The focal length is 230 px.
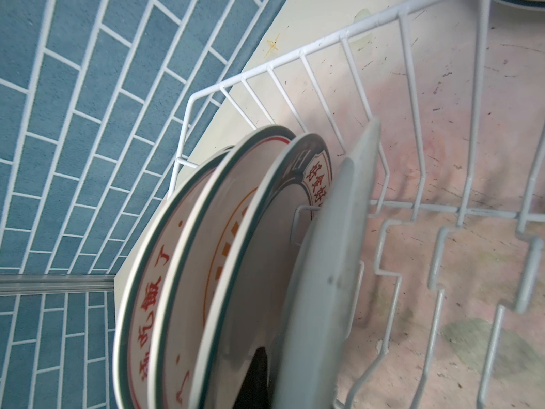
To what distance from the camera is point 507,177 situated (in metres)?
0.146

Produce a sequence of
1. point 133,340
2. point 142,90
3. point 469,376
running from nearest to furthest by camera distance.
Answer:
point 133,340
point 469,376
point 142,90

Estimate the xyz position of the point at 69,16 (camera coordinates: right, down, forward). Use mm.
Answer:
(-244, -211, 306)

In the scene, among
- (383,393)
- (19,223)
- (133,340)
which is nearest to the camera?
(133,340)

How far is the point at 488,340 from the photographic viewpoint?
132 millimetres

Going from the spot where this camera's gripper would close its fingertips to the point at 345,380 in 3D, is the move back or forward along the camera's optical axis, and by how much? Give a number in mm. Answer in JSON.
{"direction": "forward", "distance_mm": 92}

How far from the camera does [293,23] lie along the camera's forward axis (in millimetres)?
328

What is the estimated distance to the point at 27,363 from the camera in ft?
1.516

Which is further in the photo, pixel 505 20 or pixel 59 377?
pixel 59 377

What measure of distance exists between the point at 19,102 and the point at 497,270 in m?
0.555

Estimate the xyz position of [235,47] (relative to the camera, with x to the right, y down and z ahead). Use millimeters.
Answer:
(-60, -237, 399)

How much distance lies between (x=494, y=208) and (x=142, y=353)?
21.7cm

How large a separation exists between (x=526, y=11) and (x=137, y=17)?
40.1 centimetres

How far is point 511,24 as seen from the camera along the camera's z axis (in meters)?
0.164

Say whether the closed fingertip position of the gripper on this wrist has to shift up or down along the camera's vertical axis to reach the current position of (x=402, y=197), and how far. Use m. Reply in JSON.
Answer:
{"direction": "up", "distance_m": 0.063}

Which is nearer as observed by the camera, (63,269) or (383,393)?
(383,393)

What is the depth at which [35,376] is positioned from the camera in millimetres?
456

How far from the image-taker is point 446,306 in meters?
0.150

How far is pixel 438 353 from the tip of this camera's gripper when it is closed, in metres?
0.131

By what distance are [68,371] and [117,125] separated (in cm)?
50.7

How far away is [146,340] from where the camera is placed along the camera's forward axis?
101 mm

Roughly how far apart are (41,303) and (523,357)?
82.1 centimetres

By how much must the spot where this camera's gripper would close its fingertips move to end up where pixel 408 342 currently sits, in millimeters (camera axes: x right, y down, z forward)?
(99, 37, 70)

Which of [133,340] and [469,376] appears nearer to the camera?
[133,340]

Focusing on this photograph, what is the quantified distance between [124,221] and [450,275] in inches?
24.30

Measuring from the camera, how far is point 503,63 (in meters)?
0.161

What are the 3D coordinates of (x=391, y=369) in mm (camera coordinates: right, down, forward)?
(91, 117, 162)
